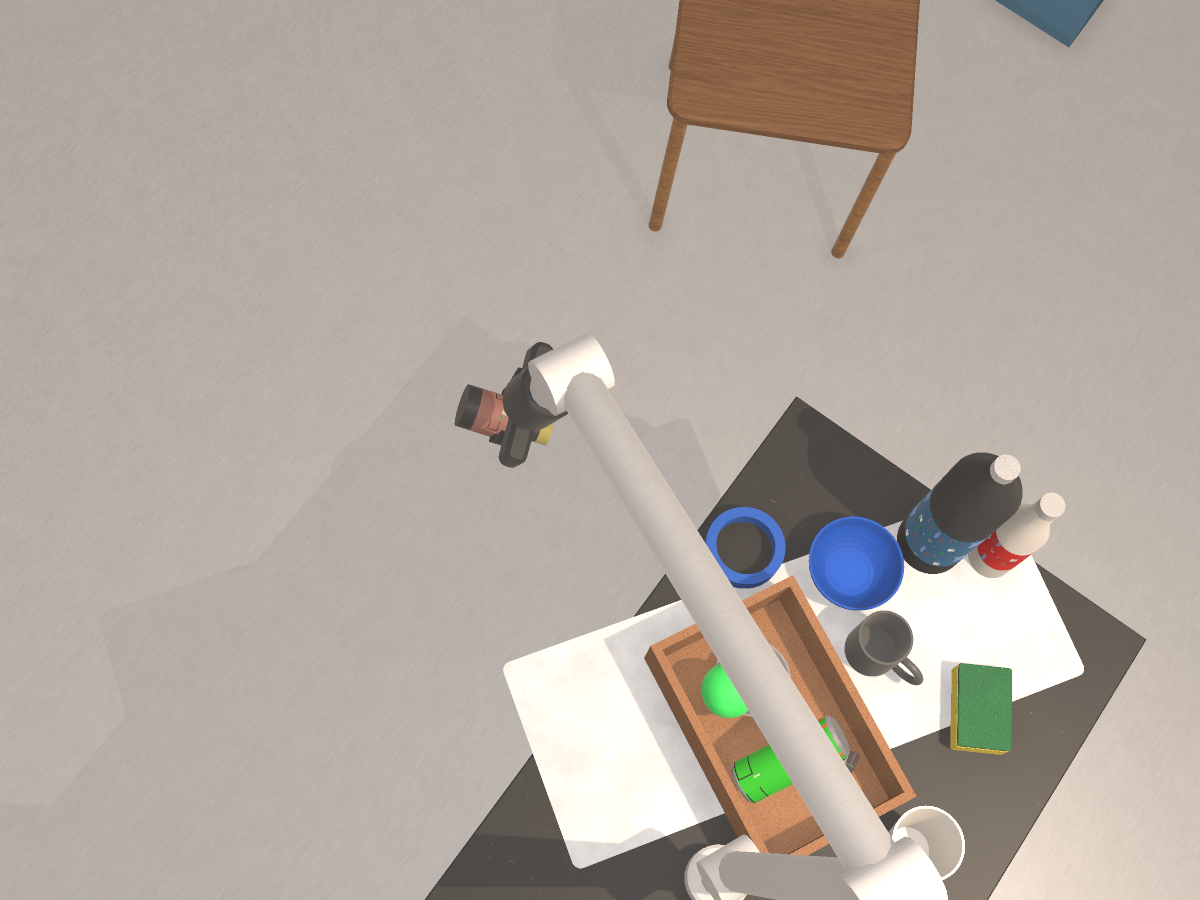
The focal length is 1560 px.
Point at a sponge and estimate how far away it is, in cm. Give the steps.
Position in the image: (981, 709)
Endpoints: (980, 752), (982, 665)
Size in pixels = sqrt((982 - 980)^2 + (752 - 665)^2) = 87 px
Real size ≈ 10.7 cm
Depth = focal length * real size / size in pixels = 1560 * 10.7 / 87 = 191.9 cm
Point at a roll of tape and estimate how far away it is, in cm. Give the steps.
Position in the image: (762, 524)
Endpoints: (727, 511), (769, 578)
Size in pixels = sqrt((769 - 727)^2 + (578 - 511)^2) = 79 px
Real size ≈ 10.0 cm
Depth = focal length * real size / size in pixels = 1560 * 10.0 / 79 = 197.5 cm
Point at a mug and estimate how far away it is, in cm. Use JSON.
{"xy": [882, 647], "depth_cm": 198.0}
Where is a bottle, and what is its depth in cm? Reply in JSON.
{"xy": [1017, 537], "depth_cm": 188.4}
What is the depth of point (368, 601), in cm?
290.7
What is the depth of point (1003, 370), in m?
3.16
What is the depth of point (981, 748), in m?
1.92
